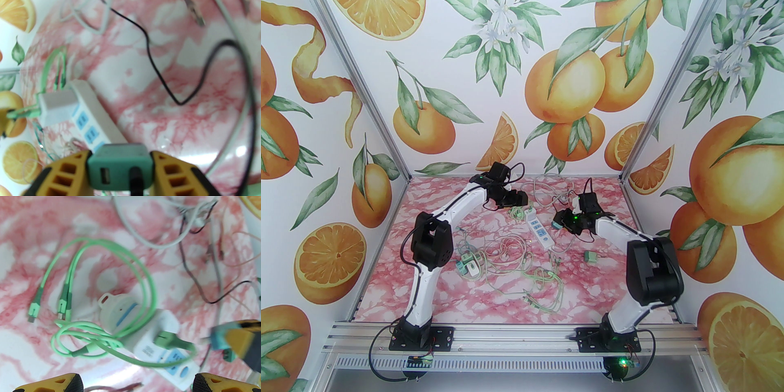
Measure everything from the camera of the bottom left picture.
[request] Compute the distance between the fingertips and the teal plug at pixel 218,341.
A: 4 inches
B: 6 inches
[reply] B: 6 inches
